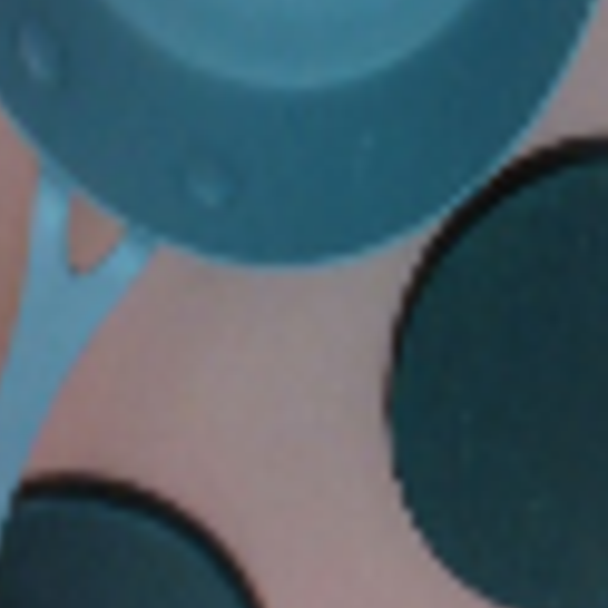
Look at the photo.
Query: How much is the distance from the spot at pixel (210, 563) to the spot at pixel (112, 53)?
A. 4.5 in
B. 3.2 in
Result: A
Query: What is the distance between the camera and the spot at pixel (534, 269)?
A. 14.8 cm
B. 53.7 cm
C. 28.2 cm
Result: C
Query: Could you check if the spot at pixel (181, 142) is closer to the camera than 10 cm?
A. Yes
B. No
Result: B
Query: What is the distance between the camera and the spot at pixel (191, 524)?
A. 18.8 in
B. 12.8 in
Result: B
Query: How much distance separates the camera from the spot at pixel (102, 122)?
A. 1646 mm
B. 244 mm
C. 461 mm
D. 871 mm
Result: B
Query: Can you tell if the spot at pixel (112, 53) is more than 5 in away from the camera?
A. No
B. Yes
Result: B
